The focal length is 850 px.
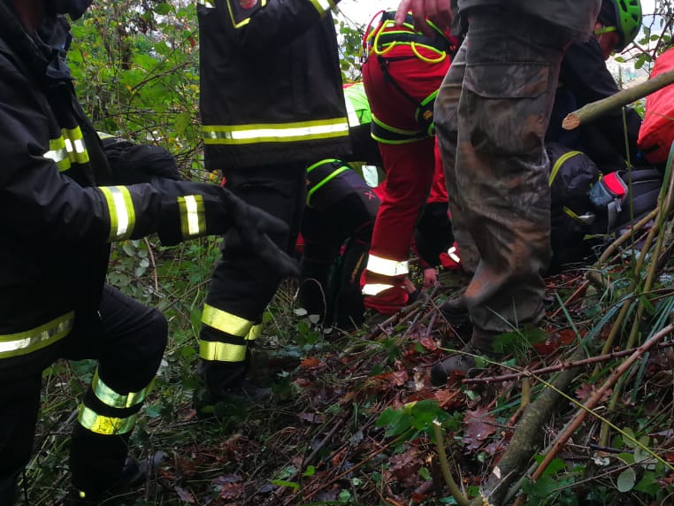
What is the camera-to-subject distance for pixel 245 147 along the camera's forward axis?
414 cm

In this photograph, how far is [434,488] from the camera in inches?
99.9

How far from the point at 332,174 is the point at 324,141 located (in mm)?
570

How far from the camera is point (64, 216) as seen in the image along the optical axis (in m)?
2.67

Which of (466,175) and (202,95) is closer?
(466,175)

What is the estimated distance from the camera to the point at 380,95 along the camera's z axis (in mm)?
4471

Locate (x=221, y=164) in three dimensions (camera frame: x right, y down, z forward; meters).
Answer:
(-0.55, -0.44, 4.22)

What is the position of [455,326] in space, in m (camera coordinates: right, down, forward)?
(0.53, 0.32, 3.72)

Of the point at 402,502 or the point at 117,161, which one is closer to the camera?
the point at 402,502

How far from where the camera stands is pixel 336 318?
16.2 ft

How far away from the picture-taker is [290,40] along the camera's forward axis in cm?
405

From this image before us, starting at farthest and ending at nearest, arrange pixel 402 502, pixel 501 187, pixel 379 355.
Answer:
1. pixel 379 355
2. pixel 501 187
3. pixel 402 502

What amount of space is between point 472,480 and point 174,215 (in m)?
1.31

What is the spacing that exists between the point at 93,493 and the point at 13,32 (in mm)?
1768

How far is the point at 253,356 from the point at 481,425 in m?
2.03

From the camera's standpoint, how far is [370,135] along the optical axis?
5.41 m

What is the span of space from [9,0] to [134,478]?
186 cm

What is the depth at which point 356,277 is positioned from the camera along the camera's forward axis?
4901 millimetres

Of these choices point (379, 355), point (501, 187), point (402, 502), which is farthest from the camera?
point (379, 355)

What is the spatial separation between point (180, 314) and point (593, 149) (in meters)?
2.66

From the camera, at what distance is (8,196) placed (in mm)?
2606

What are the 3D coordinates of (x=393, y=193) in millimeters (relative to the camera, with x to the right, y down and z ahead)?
(310, -327, 4600)

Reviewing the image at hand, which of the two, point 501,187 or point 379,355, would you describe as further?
point 379,355
